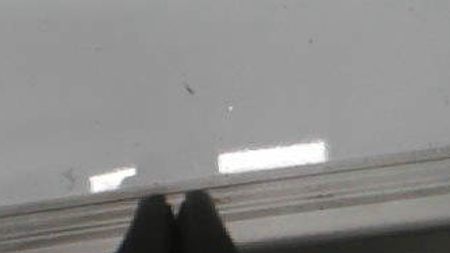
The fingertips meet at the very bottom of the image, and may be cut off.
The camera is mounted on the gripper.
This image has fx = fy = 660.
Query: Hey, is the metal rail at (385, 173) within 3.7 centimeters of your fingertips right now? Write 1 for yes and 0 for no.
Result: 0
